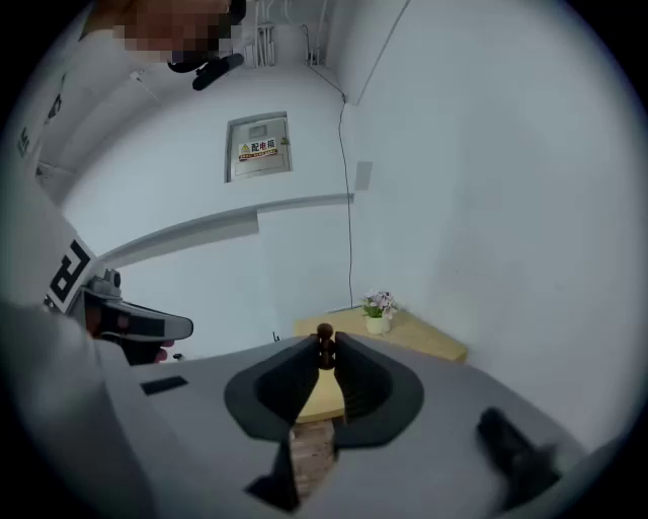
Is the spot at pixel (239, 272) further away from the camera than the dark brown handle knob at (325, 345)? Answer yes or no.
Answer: yes
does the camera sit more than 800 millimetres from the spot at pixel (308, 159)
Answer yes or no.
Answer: yes
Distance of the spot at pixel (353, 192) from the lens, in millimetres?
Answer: Depth: 1050 millimetres.
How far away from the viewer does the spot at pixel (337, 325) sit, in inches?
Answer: Depth: 30.3 inches.
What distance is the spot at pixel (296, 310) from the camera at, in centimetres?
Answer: The spot at pixel (296, 310) sits about 106.5 centimetres away.
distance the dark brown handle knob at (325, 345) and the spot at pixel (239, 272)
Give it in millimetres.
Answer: My estimate is 1187 millimetres.
